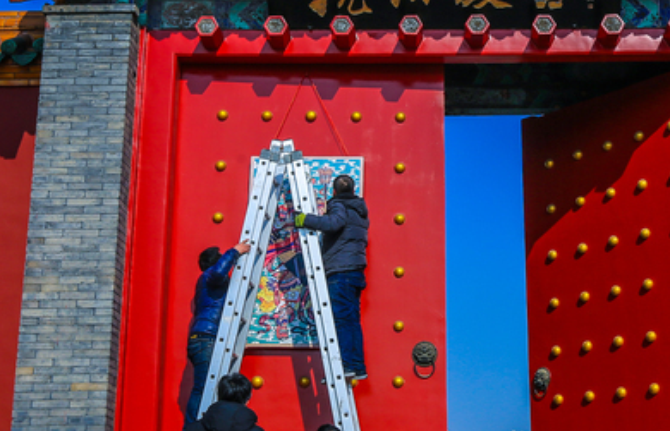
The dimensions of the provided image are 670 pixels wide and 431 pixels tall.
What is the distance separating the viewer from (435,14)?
24.4ft

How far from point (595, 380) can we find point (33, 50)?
4.55 meters

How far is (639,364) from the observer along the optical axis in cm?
735

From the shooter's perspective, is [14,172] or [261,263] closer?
[261,263]

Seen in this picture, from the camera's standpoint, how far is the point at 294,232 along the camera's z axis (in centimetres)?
725

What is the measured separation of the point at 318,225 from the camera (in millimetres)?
6849

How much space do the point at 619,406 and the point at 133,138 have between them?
363 cm

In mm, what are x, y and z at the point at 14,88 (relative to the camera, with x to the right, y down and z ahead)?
(-2269, -913, 8309)

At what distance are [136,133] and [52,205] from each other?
2.38 feet

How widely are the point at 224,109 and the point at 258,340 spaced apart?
1.58 m

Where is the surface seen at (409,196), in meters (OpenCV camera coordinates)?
(0.49, -0.12, 7.35)

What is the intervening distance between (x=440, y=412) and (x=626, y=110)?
256 centimetres

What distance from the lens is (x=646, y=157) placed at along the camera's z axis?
25.0 feet

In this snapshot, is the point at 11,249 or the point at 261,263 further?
the point at 11,249

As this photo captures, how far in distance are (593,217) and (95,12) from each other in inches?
144

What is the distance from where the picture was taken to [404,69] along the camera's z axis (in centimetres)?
761

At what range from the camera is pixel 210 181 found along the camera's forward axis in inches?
295

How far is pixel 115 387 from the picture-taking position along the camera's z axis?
6.93m

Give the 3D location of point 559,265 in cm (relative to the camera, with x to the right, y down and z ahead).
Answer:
(162, 36, 801)

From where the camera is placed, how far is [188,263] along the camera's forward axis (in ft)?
24.1
